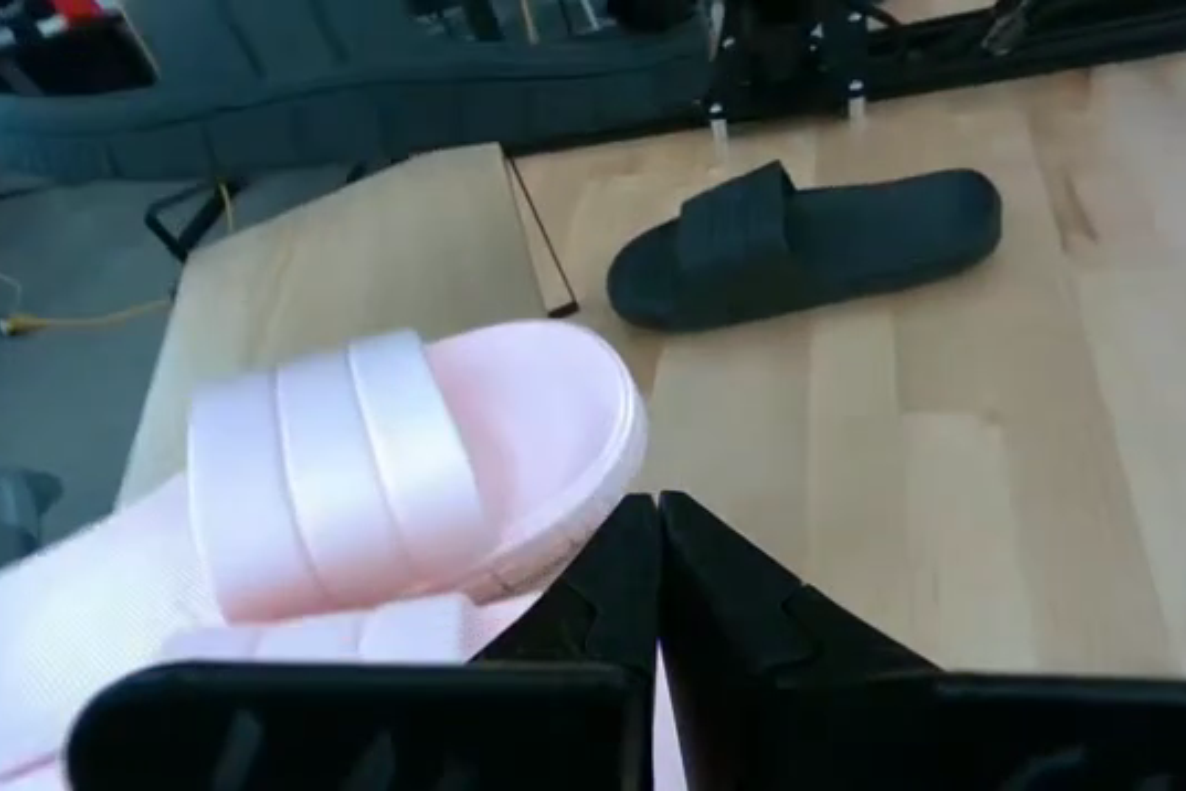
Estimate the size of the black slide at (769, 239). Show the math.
Real span ≈ 23.4 cm
Opposite edges: (611, 273), (998, 192)
Apparent span = √((998 − 611)² + (273 − 192)²) = 395 px
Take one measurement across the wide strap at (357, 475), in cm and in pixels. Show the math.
Real span ≈ 7.3 cm
Opposite edges: (192, 525), (461, 444)
Apparent span = √((461 − 192)² + (525 − 444)²) = 281 px
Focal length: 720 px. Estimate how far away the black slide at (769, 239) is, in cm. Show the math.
Depth = focal length × real span / apparent span = 720 × 23.4 / 395 = 42.7 cm
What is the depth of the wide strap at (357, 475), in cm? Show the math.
Depth = focal length × real span / apparent span = 720 × 7.3 / 281 = 18.7 cm
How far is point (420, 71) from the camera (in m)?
0.210
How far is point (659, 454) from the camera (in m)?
0.412
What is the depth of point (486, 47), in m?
0.218
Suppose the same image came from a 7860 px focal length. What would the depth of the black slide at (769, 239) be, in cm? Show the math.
Depth = focal length × real span / apparent span = 7860 × 23.4 / 395 = 465.6 cm
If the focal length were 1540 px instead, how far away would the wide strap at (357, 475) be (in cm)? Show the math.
Depth = focal length × real span / apparent span = 1540 × 7.3 / 281 = 40.0 cm
